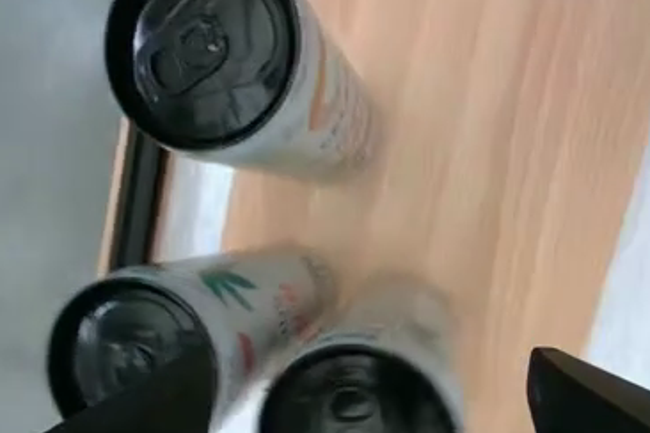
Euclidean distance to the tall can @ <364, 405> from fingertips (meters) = 0.041
